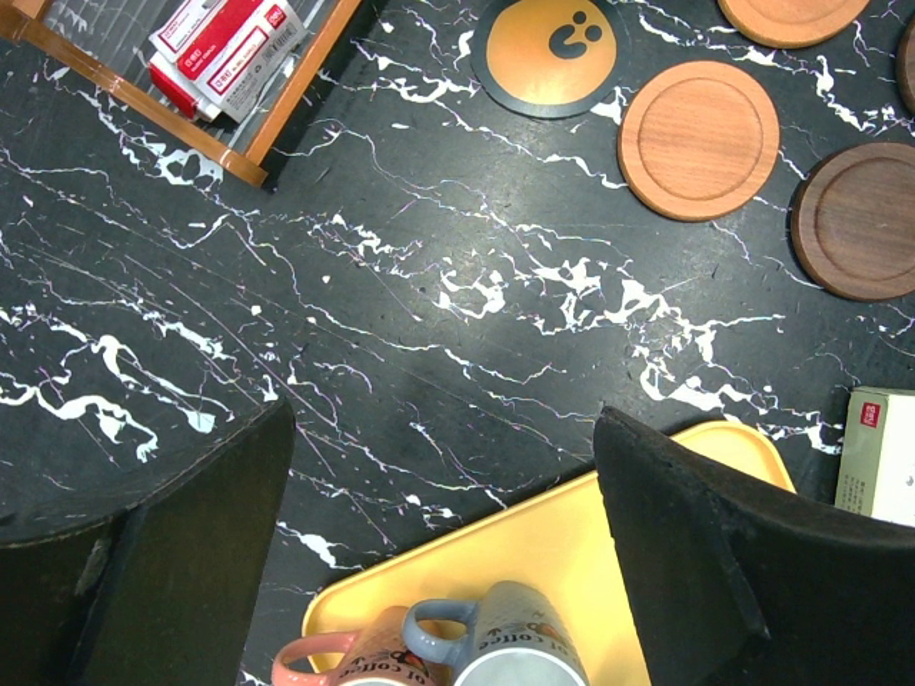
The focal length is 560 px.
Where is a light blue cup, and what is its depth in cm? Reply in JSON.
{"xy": [516, 643], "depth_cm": 26.0}
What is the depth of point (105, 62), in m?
0.347
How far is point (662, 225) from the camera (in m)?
0.329
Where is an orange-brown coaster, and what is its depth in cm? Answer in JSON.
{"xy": [701, 132], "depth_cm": 31.8}
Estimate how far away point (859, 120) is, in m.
0.318
